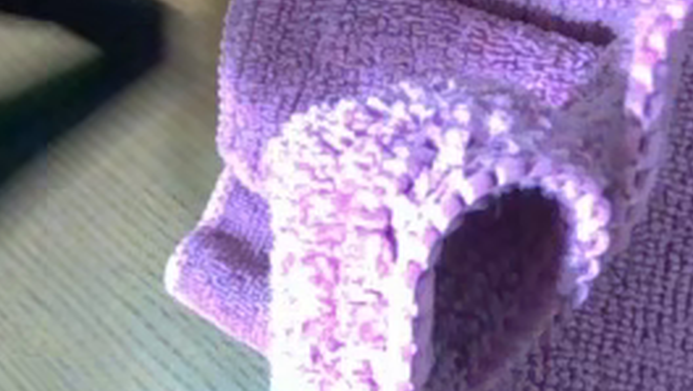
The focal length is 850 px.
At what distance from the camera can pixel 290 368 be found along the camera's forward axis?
0.272 feet

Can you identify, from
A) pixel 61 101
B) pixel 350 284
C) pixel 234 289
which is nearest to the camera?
pixel 350 284

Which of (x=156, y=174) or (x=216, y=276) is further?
(x=156, y=174)

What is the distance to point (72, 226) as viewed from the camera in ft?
0.810

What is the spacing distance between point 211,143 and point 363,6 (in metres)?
0.076

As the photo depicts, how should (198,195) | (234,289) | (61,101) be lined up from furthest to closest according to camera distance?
1. (198,195)
2. (234,289)
3. (61,101)

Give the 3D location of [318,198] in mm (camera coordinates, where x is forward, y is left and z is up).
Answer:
(84, 3, 0)

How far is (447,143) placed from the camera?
0.268ft

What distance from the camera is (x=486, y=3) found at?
164mm

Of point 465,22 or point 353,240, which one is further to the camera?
point 465,22

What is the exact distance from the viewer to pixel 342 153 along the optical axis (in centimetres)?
8.4

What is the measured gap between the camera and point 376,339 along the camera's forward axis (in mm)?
79

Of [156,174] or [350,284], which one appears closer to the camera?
[350,284]

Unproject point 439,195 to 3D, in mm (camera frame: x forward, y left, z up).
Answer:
(78, -9, 0)

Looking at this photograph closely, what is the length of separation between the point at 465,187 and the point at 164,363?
16.9 centimetres

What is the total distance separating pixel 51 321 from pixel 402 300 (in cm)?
19.5

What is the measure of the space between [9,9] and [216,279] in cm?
7.2

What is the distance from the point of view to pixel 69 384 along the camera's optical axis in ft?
0.804

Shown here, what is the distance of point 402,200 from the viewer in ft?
0.261

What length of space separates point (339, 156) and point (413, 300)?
0.016m

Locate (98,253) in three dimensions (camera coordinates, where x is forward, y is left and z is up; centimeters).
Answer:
(24.2, 6.9, -1.6)

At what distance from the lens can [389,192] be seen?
3.17 inches
